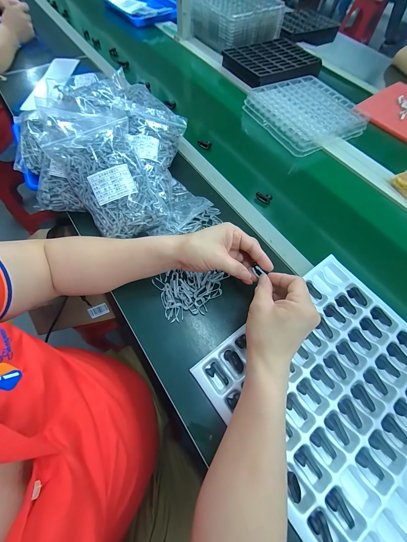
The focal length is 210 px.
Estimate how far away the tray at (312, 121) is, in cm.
60.7
